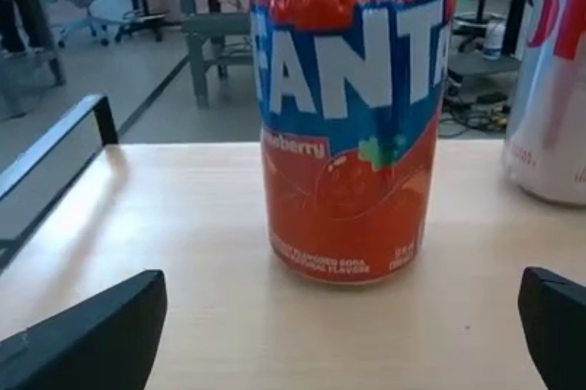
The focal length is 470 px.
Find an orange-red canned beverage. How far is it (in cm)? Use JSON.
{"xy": [352, 12], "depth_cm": 13.0}
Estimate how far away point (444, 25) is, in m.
0.140
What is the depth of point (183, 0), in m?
2.837
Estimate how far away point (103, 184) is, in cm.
26.2
